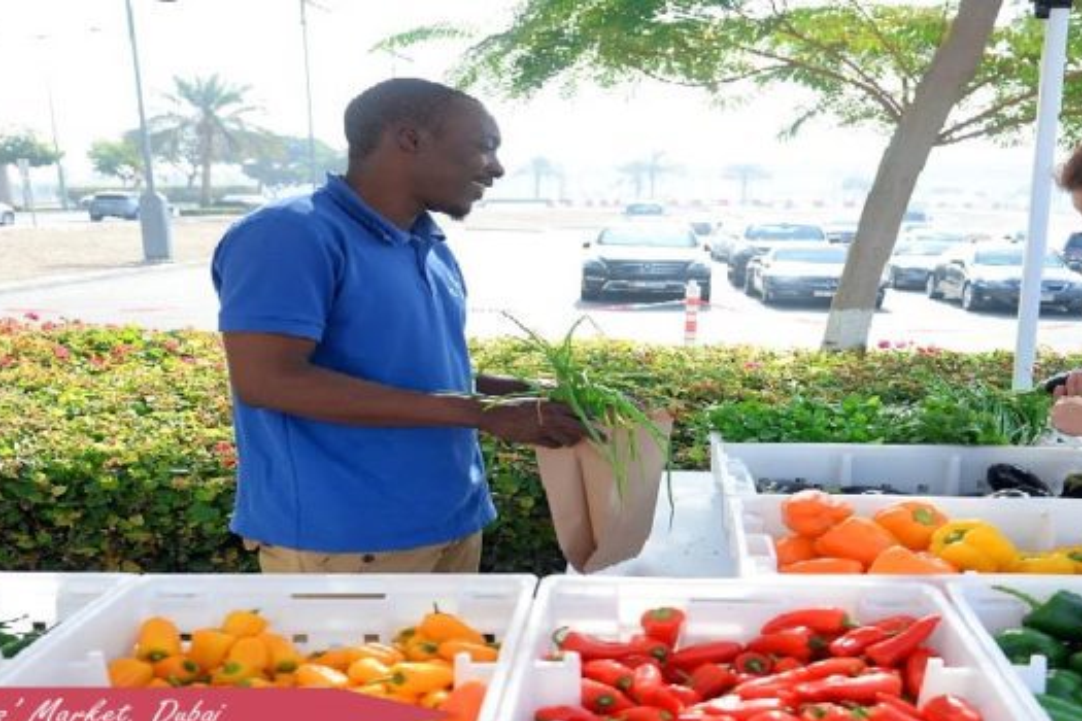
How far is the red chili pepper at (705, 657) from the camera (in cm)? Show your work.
Edges: (668, 665), (742, 645)
Physical size: about 15.2 cm
Size in the image = sqrt((742 - 668)^2 + (665 - 645)^2) = 77 px
Focal length: about 1090 px
Distance = focal length * physical size / size in the image = 1090 * 15.2 / 77 = 215.2 cm
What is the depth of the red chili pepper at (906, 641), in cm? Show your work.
Edges: (866, 660), (939, 618)
Physical size: about 16.4 cm
Size in the image = sqrt((939 - 866)^2 + (660 - 618)^2) = 84 px
Distance = focal length * physical size / size in the image = 1090 * 16.4 / 84 = 212.8 cm
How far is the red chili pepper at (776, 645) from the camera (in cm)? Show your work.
Edges: (748, 642), (814, 654)
Physical size: about 13.4 cm
Size in the image = sqrt((814 - 748)^2 + (654 - 642)^2) = 67 px
Distance = focal length * physical size / size in the image = 1090 * 13.4 / 67 = 218.0 cm
